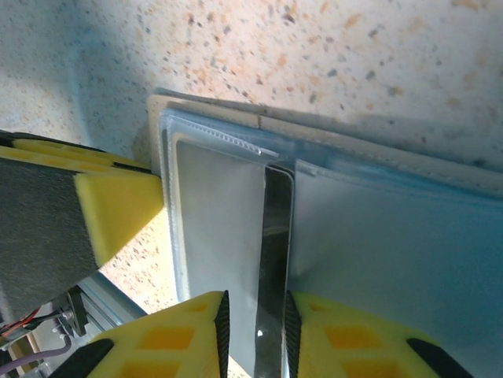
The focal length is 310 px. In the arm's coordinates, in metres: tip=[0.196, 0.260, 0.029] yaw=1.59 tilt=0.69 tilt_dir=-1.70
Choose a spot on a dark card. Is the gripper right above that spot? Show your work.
Dark card: at (275, 236)
Spot straight below the gripper: (279, 287)
Offset right in the picture ~ -0.003 m
Offset up in the picture ~ 0.018 m
Picture right, in the arm's axes = (cos(yaw), sin(yaw)) = (cos(1.59), sin(1.59)) = (-0.019, 1.000)
Picture up, in the arm's axes = (-sin(yaw), cos(yaw)) = (-1.000, -0.019)
Move = offset right * picture right + offset up * picture up = -0.003 * (-0.019, 1.000) + 0.018 * (-1.000, -0.019) = (-0.018, -0.003) m
Target = tip + move = (0.196, 0.260) + (-0.018, -0.003) = (0.178, 0.257) m
Distance to move = sqrt((-0.018)**2 + (-0.003)**2) = 0.018 m
Lined up (within 0.02 m)? 0.018 < 0.02, so yes
